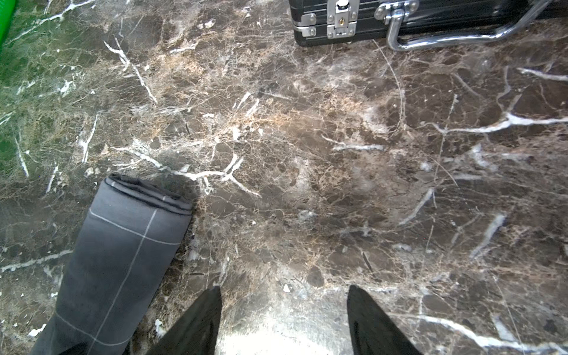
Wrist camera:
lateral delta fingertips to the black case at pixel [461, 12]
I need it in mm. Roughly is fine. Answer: right: 160 mm
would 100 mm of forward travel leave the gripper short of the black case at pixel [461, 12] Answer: yep
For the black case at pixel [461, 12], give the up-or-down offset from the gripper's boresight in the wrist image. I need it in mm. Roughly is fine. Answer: up: 135 mm
